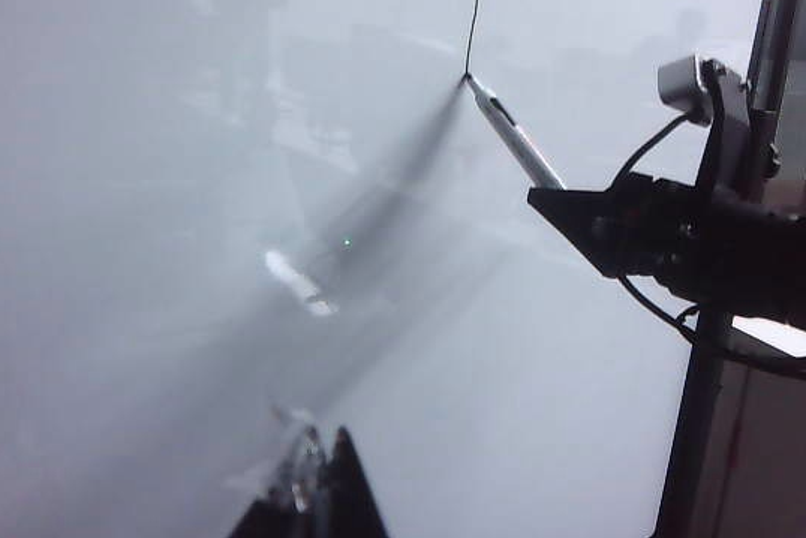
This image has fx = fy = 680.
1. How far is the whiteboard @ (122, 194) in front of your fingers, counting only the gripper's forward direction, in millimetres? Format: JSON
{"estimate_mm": 245}
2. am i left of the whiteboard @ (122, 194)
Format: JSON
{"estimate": false}
